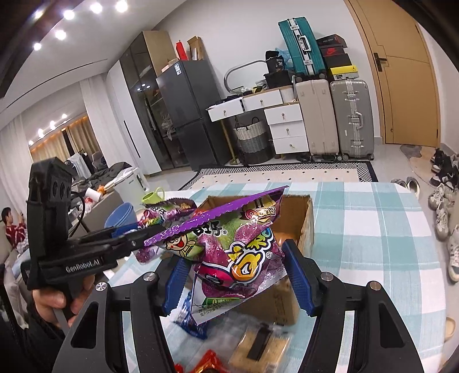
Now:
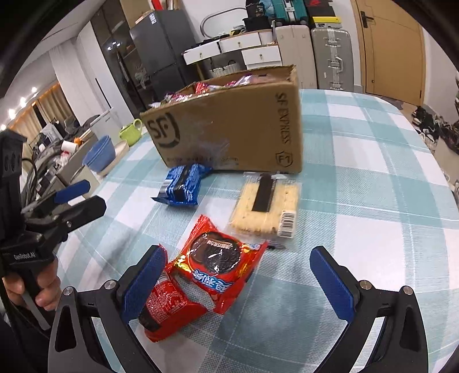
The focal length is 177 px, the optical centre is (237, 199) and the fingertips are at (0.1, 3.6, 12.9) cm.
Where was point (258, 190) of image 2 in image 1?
[254, 341]
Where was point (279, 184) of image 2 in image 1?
[272, 338]
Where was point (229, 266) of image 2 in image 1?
out of view
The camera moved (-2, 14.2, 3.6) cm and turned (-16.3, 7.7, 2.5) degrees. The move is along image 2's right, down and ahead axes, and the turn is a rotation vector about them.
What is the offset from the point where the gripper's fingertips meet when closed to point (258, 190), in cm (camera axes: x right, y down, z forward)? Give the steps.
Match in image 1: (254, 341)
Lens distortion: too large to triangulate
Depth by eye ≈ 19.4 cm
Right of the camera = (x − centre x) × depth / focal length = (258 − 237) × 19.4 / 177 = 2.3 cm
Down from the camera = (y − centre y) × depth / focal length = (190 − 199) × 19.4 / 177 = -1.0 cm
From the fingertips = (right, down, depth) − fingertips = (2.3, -1.0, 19.4) − (0.1, 3.6, 12.9) = (2.2, -4.6, 6.5) cm
Between the fingers? no
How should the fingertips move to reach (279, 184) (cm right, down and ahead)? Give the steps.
Match in image 1: (272, 338)
Lens distortion: too large to triangulate
Depth by eye ≈ 19.3 cm
Right of the camera = (x − centre x) × depth / focal length = (279 − 237) × 19.3 / 177 = 4.6 cm
Down from the camera = (y − centre y) × depth / focal length = (184 − 199) × 19.3 / 177 = -1.6 cm
From the fingertips = (right, down, depth) − fingertips = (4.6, -1.6, 19.3) − (0.1, 3.6, 12.9) = (4.5, -5.2, 6.4) cm
Between the fingers? no
